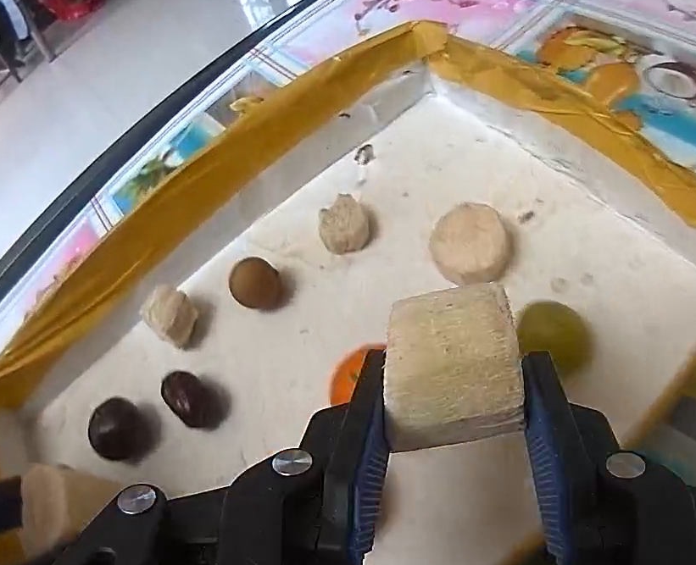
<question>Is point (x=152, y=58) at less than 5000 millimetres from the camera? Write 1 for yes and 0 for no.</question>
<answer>1</answer>
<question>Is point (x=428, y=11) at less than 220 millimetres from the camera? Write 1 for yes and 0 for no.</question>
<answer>0</answer>
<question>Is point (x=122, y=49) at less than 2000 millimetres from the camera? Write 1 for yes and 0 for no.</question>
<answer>0</answer>
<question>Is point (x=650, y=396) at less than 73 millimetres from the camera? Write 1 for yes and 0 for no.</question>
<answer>0</answer>
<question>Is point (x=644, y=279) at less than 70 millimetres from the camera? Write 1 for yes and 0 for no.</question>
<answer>0</answer>
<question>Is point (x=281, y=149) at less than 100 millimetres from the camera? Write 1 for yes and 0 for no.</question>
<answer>0</answer>
